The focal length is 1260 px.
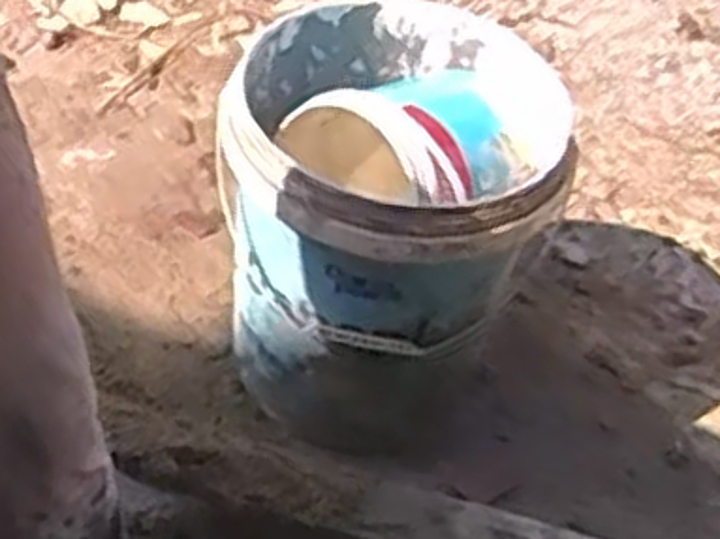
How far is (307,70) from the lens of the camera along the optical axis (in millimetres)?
1257

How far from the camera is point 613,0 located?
182.2 centimetres

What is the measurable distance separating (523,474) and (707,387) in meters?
0.24

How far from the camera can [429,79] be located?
4.060 ft

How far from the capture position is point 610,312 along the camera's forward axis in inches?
58.18

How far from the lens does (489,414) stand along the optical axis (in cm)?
136.7

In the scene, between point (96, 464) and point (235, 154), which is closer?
point (96, 464)

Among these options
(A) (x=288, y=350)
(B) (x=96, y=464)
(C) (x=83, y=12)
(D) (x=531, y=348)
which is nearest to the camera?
(B) (x=96, y=464)

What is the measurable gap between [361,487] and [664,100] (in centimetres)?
83.6

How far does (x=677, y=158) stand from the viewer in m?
1.68

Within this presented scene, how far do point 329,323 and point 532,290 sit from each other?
40.5cm

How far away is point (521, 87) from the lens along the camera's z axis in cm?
119.2

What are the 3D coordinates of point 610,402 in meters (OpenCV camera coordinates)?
(0.264, 0.142, 1.392)

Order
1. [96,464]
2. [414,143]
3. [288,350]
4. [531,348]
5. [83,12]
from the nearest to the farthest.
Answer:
[96,464] < [414,143] < [288,350] < [531,348] < [83,12]

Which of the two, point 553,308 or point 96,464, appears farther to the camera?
point 553,308

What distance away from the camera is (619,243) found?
1.54 m

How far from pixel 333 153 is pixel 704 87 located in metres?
0.71

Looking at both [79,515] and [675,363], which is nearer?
[79,515]

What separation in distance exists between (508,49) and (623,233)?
16.35 inches

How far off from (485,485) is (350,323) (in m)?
0.28

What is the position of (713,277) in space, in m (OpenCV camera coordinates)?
(0.407, 0.008, 1.526)

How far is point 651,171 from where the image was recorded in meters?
1.64

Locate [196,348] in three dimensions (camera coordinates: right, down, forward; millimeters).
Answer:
(-177, 86, 1360)
